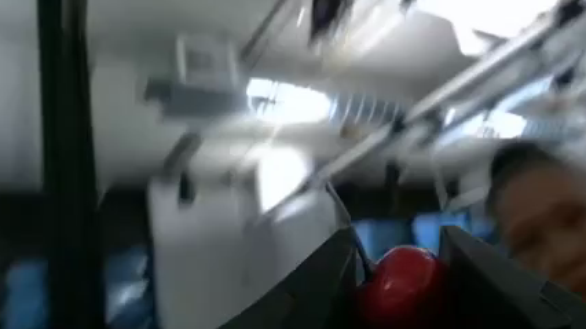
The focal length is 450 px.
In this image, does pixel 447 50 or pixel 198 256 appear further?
pixel 198 256

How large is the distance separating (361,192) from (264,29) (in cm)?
261.2

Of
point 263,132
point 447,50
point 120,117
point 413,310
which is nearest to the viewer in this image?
point 413,310

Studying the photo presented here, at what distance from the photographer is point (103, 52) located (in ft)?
8.79

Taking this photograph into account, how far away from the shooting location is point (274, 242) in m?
4.44

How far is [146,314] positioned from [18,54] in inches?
94.82

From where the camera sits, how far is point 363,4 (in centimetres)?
243.9

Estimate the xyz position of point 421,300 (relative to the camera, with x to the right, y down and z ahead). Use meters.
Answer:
(0.024, 0.026, 0.081)

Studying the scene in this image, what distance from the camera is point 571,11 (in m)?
2.16

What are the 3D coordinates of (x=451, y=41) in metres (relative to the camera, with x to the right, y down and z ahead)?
(1.027, -0.792, 2.772)

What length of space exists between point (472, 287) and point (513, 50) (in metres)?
2.78

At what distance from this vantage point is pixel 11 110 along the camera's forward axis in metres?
2.99

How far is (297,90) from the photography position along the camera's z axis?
117.99 inches

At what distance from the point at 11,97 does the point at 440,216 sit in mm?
3971

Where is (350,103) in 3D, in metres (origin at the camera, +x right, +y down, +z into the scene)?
(0.414, -0.430, 3.160)

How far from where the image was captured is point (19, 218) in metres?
3.77

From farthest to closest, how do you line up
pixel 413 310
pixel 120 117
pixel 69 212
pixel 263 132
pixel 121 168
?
1. pixel 121 168
2. pixel 263 132
3. pixel 120 117
4. pixel 69 212
5. pixel 413 310

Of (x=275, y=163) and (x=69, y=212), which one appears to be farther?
(x=275, y=163)

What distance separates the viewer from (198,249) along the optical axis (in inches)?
169.67

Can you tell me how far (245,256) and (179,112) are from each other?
1.87 m

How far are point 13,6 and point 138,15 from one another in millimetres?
528

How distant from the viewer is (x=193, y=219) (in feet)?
14.43

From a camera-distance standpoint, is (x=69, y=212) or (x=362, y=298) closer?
(x=362, y=298)
